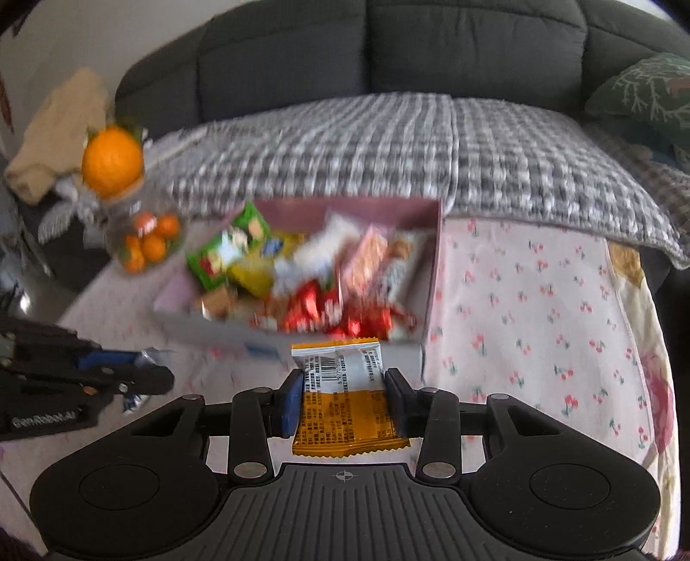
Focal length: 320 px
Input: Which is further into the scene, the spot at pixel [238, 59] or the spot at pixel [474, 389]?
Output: The spot at pixel [238, 59]
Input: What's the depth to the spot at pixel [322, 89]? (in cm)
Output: 73.9 cm
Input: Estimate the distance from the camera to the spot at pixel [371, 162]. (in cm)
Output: 38.0 cm
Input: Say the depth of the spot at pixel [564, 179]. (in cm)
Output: 30.9 cm
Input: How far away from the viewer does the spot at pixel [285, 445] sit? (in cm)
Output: 19.7 cm
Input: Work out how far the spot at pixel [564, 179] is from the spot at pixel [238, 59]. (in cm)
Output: 96.0 cm
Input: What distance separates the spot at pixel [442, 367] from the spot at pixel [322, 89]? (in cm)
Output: 81.0 cm
